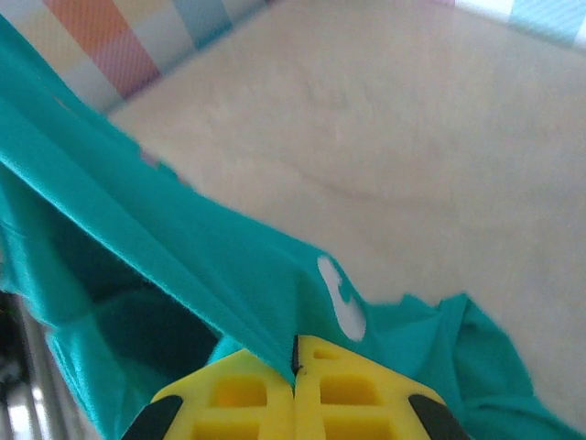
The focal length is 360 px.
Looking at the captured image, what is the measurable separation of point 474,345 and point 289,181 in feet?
0.871

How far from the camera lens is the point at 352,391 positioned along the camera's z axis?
72mm

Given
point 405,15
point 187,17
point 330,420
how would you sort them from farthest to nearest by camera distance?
point 187,17, point 405,15, point 330,420

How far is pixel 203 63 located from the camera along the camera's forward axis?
633mm

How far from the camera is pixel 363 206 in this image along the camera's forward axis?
403 mm

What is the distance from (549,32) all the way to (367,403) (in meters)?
0.569

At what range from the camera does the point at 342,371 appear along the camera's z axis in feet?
0.235

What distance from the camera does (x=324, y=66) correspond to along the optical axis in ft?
1.782

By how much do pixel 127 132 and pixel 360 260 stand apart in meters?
0.447

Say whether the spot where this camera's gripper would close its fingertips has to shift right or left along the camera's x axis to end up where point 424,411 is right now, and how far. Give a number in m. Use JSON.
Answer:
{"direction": "right", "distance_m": 0.021}

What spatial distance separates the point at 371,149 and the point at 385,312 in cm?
20.4

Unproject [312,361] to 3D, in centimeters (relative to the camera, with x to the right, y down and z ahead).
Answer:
(0.5, 3.0, 7.6)

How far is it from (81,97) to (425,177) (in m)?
0.603

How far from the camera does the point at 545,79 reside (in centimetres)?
42.3

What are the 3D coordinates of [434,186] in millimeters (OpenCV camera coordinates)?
(159, -38, 392)

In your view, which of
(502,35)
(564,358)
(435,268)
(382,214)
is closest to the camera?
(564,358)

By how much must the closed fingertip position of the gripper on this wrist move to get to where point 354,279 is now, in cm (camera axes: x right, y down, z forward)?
(6.5, 2.3, 27.1)

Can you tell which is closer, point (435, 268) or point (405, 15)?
point (435, 268)

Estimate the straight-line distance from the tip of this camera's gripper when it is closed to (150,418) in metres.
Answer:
0.043

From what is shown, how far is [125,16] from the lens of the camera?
0.604m

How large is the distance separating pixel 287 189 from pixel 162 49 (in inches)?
17.13

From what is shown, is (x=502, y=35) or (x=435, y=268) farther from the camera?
(x=502, y=35)

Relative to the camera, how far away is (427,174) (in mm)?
402

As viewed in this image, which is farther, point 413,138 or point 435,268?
point 413,138

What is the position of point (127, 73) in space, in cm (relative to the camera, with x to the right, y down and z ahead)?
(-29.9, -27.3, 66.3)

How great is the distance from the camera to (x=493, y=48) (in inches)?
18.51

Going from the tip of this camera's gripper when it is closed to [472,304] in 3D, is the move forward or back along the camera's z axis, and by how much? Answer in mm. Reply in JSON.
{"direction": "forward", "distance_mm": 213}
